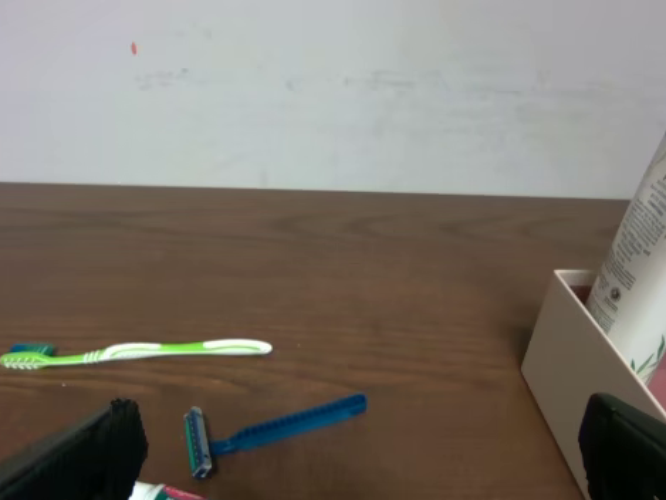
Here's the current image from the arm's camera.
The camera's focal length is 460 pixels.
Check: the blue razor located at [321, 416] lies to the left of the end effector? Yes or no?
yes
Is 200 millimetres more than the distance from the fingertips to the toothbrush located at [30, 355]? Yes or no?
no
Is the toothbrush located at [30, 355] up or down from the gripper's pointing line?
down
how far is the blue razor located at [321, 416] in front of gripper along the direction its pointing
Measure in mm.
154
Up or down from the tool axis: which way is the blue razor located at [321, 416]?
down
